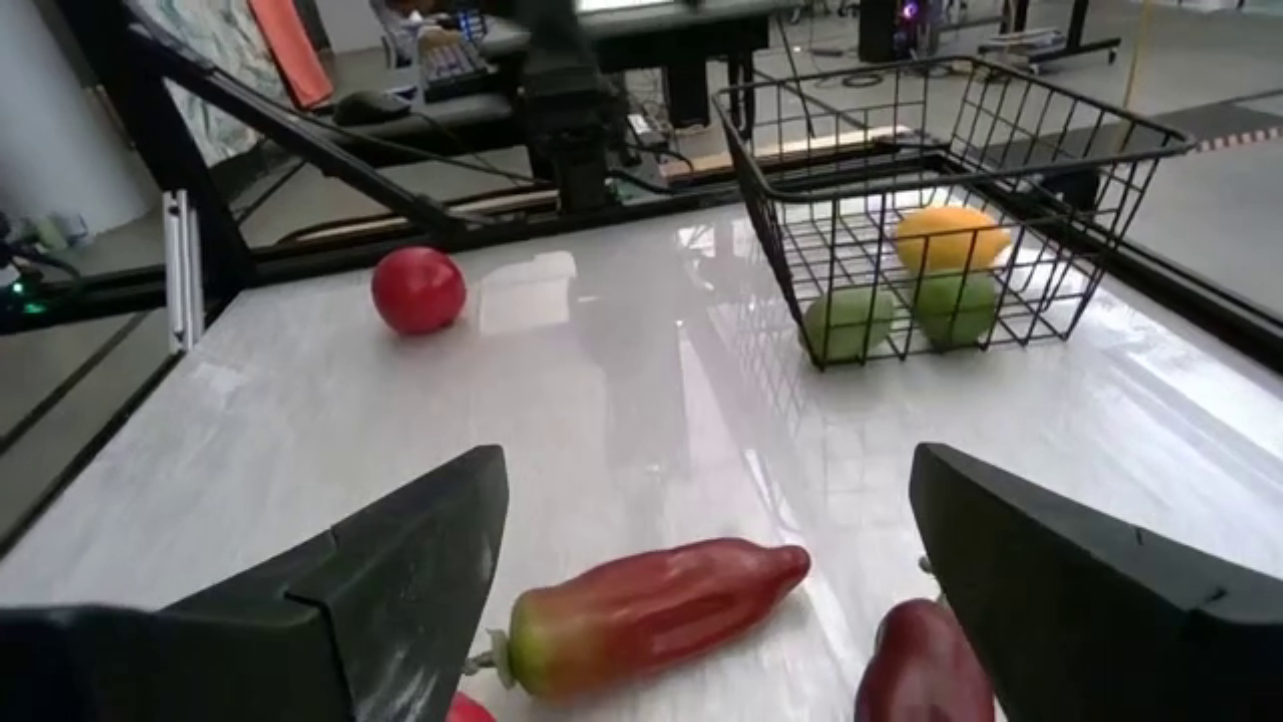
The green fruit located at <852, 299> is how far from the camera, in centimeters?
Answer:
about 39.2 centimeters
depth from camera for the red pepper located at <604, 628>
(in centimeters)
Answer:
about 24.2 centimeters
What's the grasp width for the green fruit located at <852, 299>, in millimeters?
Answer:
about 51 millimeters
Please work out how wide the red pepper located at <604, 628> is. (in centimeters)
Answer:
about 4.2 centimeters
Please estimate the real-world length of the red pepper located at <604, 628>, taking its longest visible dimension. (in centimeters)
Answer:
about 12.9 centimeters
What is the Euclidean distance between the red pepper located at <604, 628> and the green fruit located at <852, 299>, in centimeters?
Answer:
about 24.7 centimeters
